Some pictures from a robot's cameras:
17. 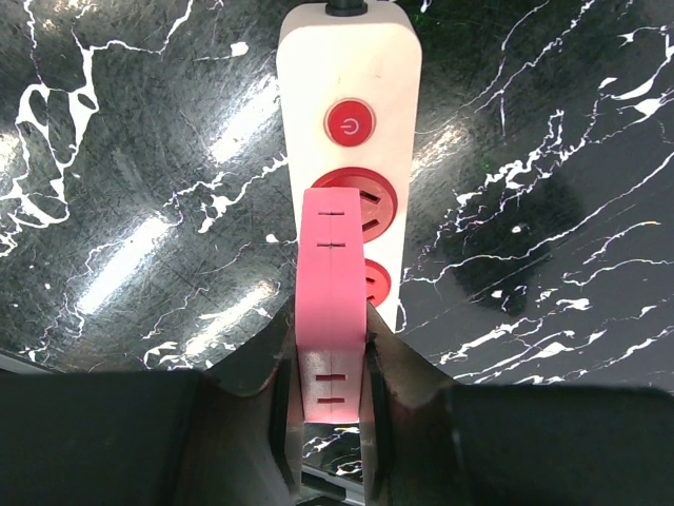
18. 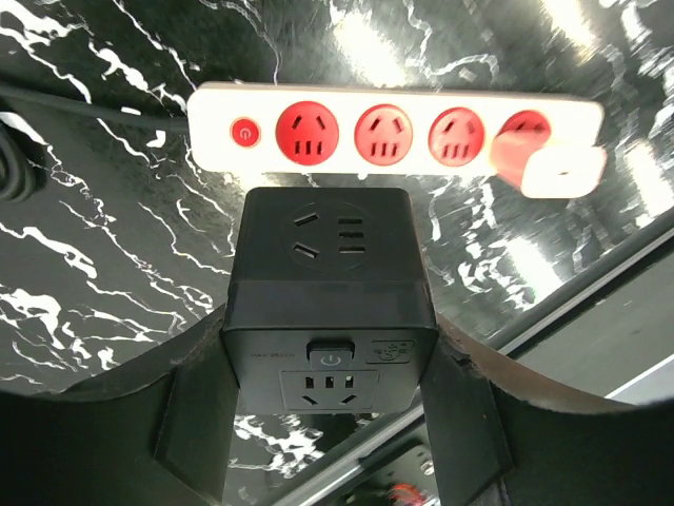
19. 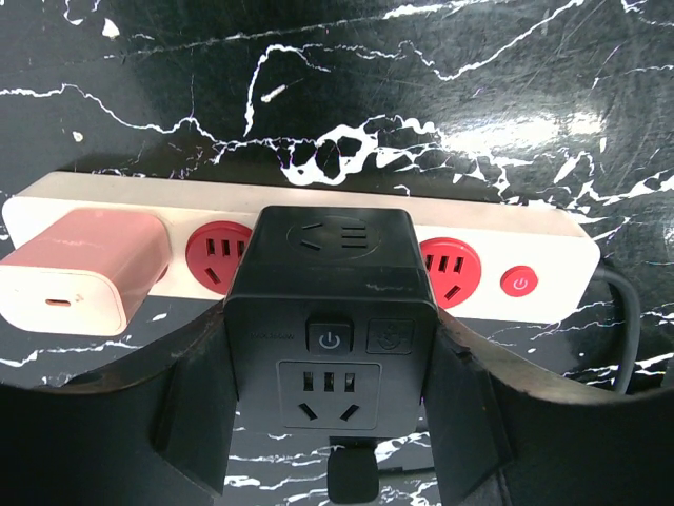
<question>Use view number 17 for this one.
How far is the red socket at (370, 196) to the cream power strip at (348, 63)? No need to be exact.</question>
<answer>approximately 5 cm</answer>
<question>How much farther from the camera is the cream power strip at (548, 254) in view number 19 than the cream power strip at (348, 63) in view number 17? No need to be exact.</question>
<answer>4 cm</answer>
